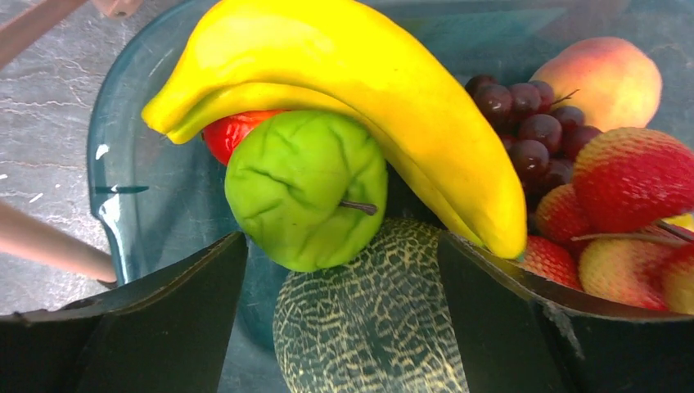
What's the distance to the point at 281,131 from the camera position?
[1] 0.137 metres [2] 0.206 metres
1
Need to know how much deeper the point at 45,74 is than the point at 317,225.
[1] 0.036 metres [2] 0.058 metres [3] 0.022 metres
2
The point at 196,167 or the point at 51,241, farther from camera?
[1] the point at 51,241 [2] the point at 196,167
2
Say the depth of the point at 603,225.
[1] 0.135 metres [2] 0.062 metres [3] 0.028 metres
1
